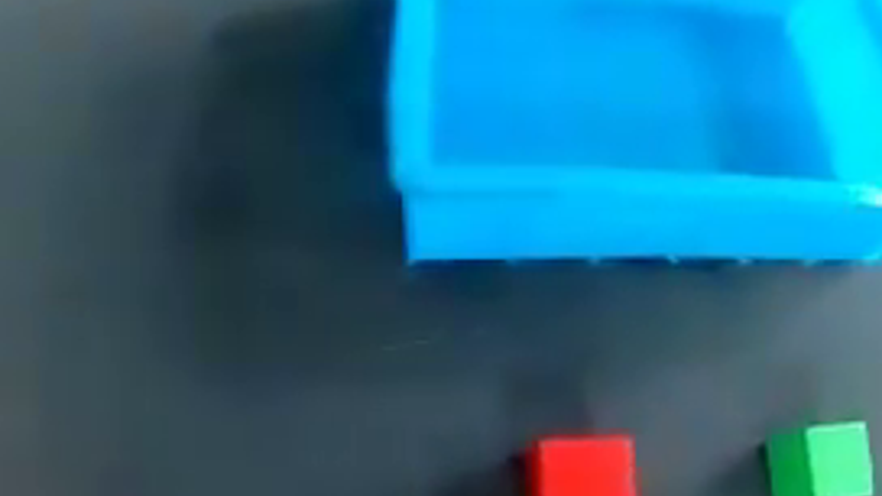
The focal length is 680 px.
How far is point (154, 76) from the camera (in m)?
0.261
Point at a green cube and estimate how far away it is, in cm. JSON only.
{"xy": [818, 465], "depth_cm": 23.1}
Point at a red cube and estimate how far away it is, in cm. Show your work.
Location: (582, 474)
Opposite edges: (529, 487), (633, 480)
Size in pixels = sqrt((633 - 529)^2 + (487 - 480)^2) = 104 px
True size: about 3.4 cm
Depth = focal length * true size / size in pixels = 680 * 3.4 / 104 = 22.2 cm
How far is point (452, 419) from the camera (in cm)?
24.2
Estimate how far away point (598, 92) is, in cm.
29.8
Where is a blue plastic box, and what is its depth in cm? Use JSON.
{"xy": [646, 69], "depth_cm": 30.8}
